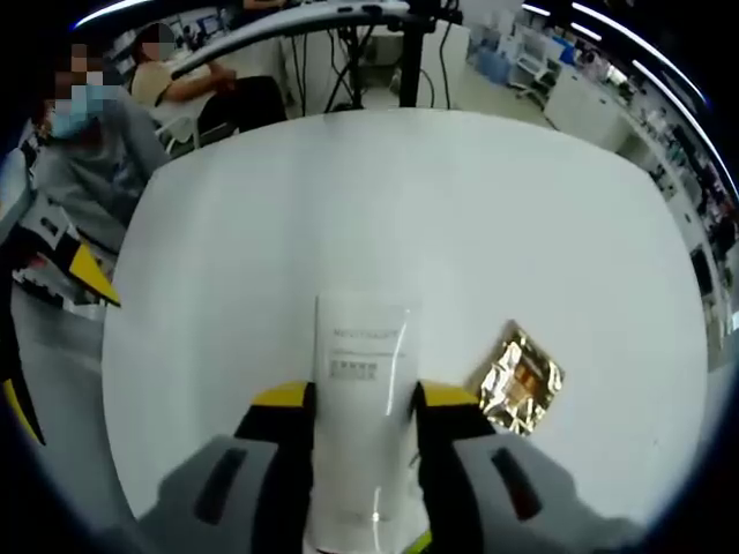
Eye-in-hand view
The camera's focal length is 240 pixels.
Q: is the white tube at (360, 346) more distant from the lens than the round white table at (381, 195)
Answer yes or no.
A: no
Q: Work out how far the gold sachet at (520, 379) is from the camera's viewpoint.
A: 11.8 centimeters
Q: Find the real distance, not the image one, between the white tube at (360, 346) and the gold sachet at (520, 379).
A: 10.2 centimeters
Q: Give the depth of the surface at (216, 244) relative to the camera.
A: 16.1 centimeters
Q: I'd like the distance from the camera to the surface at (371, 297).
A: 14.3 centimeters
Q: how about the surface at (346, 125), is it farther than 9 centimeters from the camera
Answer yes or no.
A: yes
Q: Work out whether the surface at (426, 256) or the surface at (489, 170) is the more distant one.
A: the surface at (489, 170)
